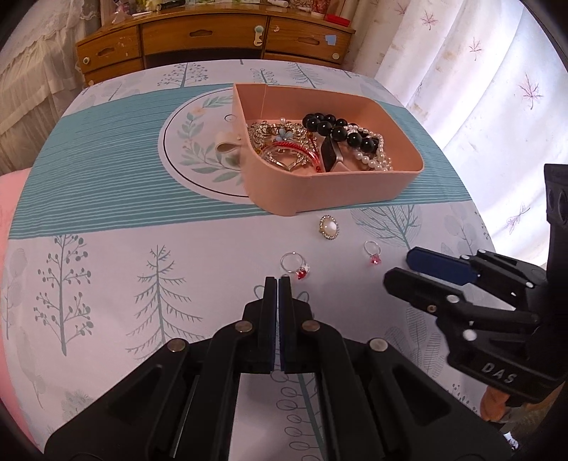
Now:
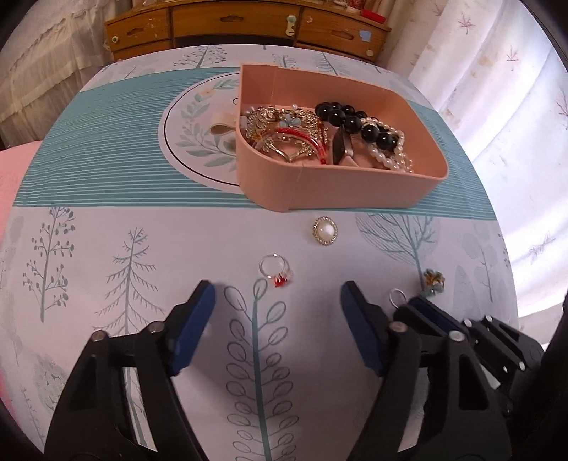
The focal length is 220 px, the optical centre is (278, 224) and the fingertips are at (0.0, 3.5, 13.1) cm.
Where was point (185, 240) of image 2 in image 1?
[209, 251]
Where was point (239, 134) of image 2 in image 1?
[253, 152]
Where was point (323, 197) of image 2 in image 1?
[324, 199]
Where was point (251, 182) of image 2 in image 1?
[259, 192]
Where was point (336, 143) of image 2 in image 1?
[324, 151]
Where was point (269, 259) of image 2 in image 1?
[287, 257]
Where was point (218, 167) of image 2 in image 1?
[226, 182]
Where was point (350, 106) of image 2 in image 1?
[332, 115]
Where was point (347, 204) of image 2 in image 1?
[343, 203]
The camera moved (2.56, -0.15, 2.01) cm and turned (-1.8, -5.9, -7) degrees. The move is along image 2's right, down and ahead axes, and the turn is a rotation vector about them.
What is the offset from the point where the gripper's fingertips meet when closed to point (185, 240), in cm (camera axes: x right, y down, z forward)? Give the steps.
Match in image 1: (209, 251)
Lens distortion: small
Corrected for the turn = (209, 251) rotated by (1.8, 5.9, 7) degrees = (231, 236)
Parallax in x = 231 - 185 = 46 px
Pixels from centre = 231 - 278 = -47 px
Depth = (focal length * move right - pixels from centre * move ahead) / parallax = (220 * 2.56 - (-47) * 2.01) / 46 = (563.2 - (-94.47)) / 46 = 657.67 / 46 = 14.3 cm
Right of the camera: about -6.5 cm
Down from the camera: about 1.2 cm
From the fingertips = (right, down, depth) - fingertips = (-6.5, 1.2, 14.3) - (0.0, 3.5, 13.1) = (-6.5, -2.3, 1.2) cm
Between the fingers? no
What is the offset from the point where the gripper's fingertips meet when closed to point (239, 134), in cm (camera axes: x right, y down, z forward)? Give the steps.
Match in image 1: (253, 152)
Lens distortion: small
Corrected for the turn = (253, 152) rotated by (1.8, 5.9, 7) degrees = (285, 143)
Parallax in x = 285 - 239 = 46 px
Pixels from centre = 285 - 278 = 7 px
Depth = (focal length * move right - pixels from centre * move ahead) / parallax = (220 * 2.56 - 7 * 2.01) / 46 = (563.2 - 14.07) / 46 = 549.13 / 46 = 11.9 cm
Right of the camera: about -2.3 cm
Down from the camera: about -5.2 cm
From the fingertips = (right, down, depth) - fingertips = (-2.3, -5.2, 11.9) - (0.0, 3.5, 13.1) = (-2.3, -8.7, -1.2) cm
Between the fingers? no
